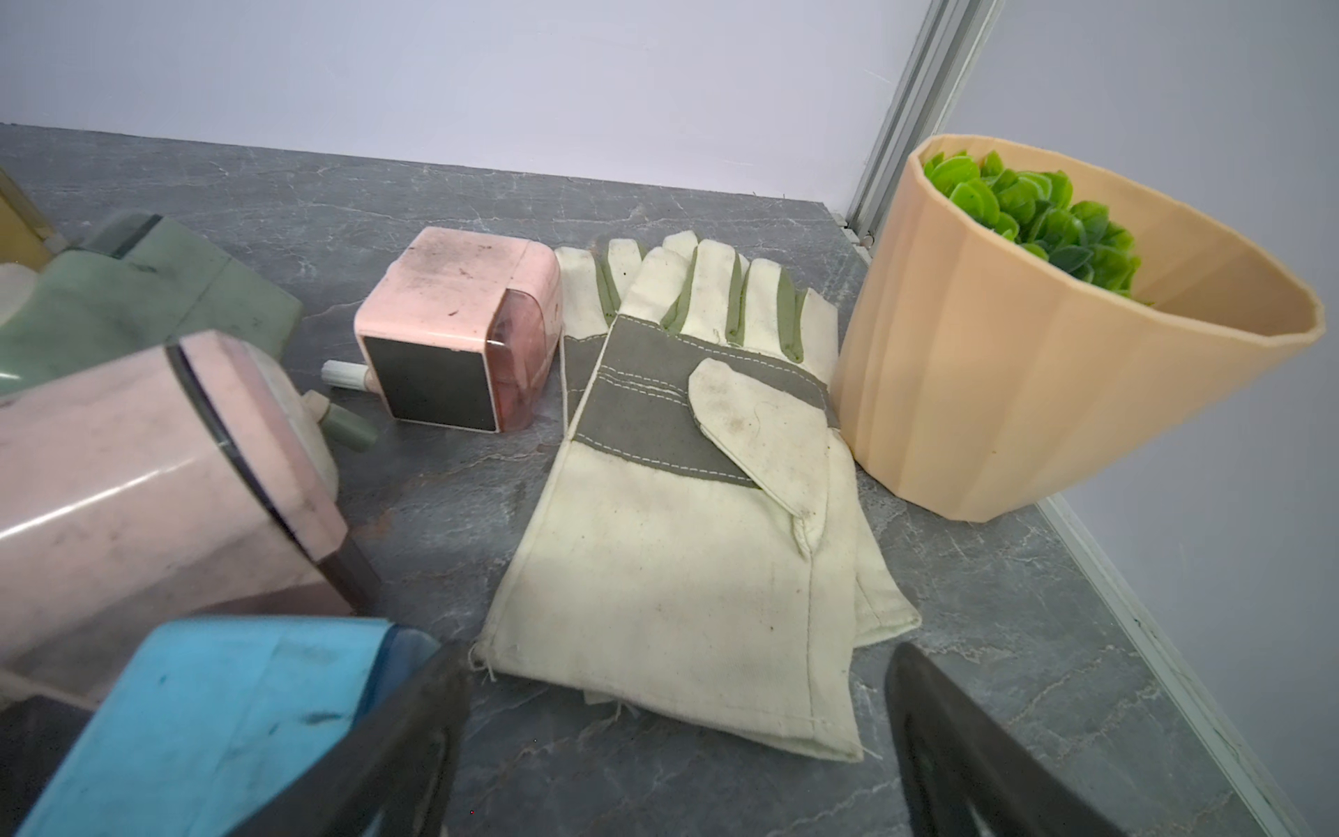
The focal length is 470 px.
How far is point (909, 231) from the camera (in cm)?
17.7
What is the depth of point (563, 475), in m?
0.191
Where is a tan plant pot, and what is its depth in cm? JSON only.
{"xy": [1049, 348], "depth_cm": 15.0}
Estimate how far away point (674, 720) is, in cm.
14.9
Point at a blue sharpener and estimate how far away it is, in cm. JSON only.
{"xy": [217, 710], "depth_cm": 8.8}
